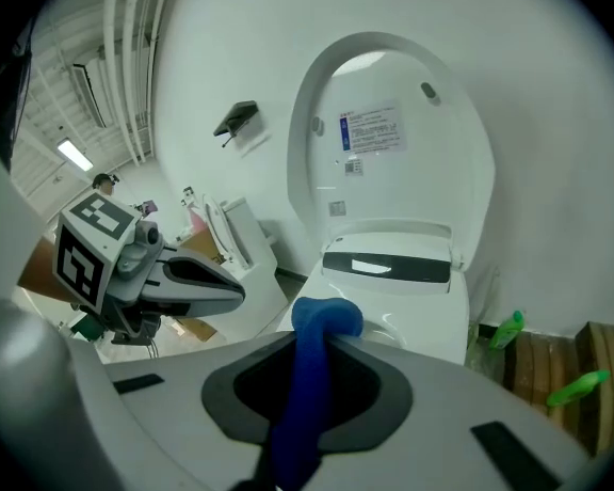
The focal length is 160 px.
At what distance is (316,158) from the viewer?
40.1 centimetres

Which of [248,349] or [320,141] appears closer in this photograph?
[248,349]

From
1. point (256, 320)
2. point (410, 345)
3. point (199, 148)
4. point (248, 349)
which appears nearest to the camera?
point (248, 349)

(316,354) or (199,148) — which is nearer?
(316,354)

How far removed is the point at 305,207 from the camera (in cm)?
44.3

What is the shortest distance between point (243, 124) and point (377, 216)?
0.74 meters

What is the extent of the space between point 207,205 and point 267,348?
926mm

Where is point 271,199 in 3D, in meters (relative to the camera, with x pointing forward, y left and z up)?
(0.849, 0.194, 0.252)

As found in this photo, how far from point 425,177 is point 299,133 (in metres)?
0.32

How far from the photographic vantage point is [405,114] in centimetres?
24.1

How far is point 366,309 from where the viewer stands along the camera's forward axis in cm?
33.0

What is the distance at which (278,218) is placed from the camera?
90.4cm

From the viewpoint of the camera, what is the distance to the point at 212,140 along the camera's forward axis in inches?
34.90

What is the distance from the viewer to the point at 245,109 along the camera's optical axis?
546 millimetres

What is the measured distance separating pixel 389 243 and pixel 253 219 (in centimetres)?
64.8

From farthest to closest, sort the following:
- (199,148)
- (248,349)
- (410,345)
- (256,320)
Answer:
1. (199,148)
2. (256,320)
3. (410,345)
4. (248,349)

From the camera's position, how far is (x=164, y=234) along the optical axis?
308.8cm

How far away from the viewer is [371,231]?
1.276ft

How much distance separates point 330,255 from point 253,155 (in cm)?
66.3

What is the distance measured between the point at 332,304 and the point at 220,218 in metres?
0.74

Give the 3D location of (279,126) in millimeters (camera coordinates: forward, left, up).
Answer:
(543, 108, 460)

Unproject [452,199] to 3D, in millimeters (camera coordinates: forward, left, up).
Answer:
(244, -284, 95)

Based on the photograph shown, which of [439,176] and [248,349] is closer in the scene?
[248,349]
